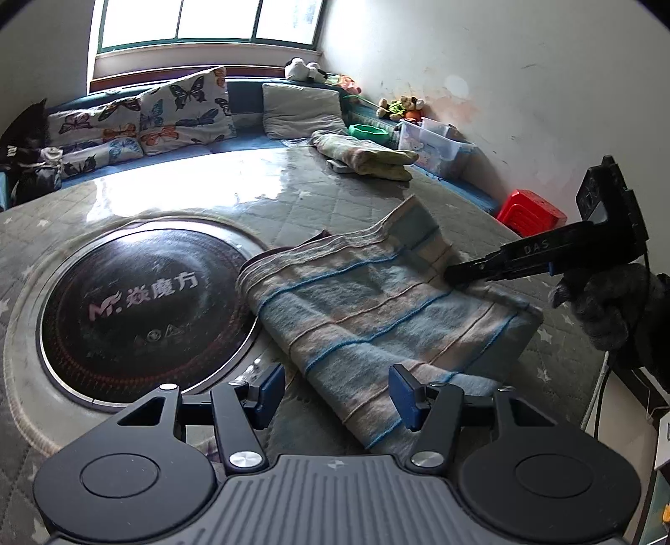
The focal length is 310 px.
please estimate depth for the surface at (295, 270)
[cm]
26
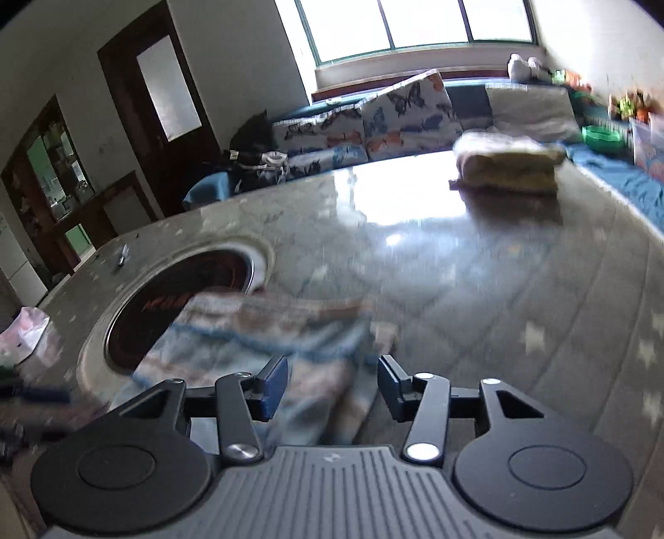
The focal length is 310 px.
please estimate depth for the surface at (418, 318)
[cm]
25
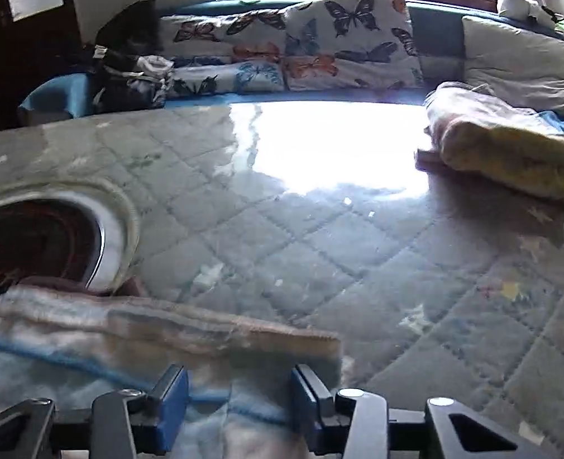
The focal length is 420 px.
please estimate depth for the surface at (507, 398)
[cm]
19
